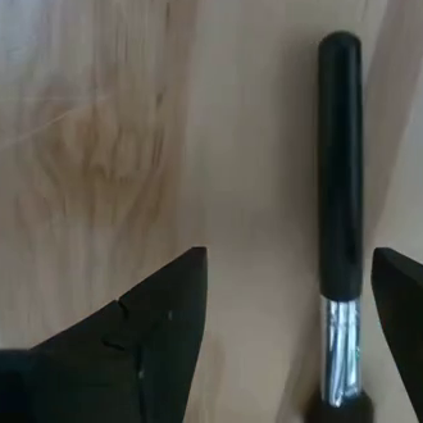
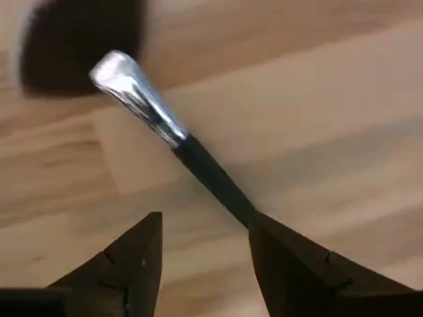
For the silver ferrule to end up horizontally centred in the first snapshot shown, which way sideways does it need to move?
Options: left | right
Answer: left
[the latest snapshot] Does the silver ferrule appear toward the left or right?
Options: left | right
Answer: left
